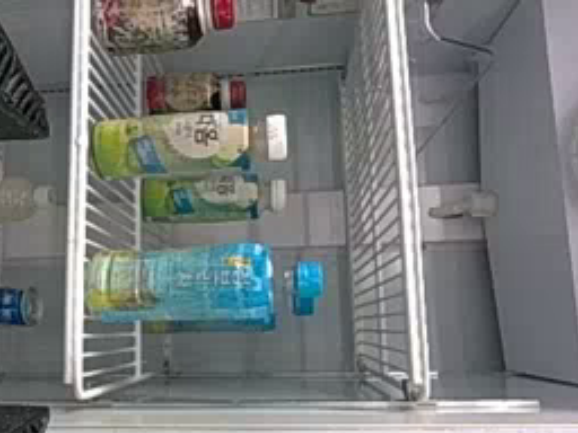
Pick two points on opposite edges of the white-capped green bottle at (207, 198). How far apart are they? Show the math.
Real span ≈ 17.2 cm
Endpoints: (143, 198), (285, 198)
Span in pixels = 285 - 143 = 142 px
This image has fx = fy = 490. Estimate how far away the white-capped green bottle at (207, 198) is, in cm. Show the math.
Distance = focal length · real span / span in pixels = 490 · 17.2 / 142 = 59.4 cm
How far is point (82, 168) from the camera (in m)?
0.426
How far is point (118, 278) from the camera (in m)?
0.425
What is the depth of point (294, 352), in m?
0.729
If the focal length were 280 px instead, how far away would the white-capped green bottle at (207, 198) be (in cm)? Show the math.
Distance = focal length · real span / span in pixels = 280 · 17.2 / 142 = 33.9 cm
